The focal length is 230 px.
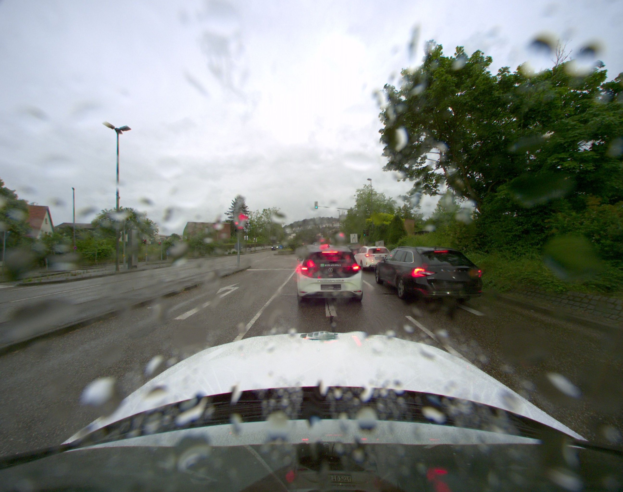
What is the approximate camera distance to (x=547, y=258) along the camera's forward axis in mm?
6677

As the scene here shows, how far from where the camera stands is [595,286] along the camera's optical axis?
18.4ft

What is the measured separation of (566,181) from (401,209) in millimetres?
73104

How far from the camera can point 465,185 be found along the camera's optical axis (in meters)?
11.2

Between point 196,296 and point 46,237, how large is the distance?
47085 mm

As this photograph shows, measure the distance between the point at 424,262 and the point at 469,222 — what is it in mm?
6846

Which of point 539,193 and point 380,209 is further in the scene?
point 380,209

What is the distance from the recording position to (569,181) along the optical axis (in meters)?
8.97

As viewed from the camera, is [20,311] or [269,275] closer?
[20,311]

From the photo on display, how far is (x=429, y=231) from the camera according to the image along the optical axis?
21.5 meters

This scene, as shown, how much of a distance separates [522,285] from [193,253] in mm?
42466

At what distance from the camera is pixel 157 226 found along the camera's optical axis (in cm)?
7364

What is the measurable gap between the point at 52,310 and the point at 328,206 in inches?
1033

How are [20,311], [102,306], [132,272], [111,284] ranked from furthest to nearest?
1. [132,272]
2. [111,284]
3. [20,311]
4. [102,306]

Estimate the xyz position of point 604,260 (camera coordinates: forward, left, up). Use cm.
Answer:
(600, -742, -41)

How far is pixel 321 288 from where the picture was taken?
582 cm

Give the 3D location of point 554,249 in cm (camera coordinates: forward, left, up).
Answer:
(751, -768, -17)

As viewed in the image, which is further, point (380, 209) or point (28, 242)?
point (380, 209)

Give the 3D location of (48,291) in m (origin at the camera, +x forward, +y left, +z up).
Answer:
(9.08, 10.43, -1.79)

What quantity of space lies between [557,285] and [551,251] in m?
2.59

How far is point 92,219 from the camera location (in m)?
63.2

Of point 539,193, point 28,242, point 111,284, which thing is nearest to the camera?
point 539,193

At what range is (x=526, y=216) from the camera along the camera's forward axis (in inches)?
351
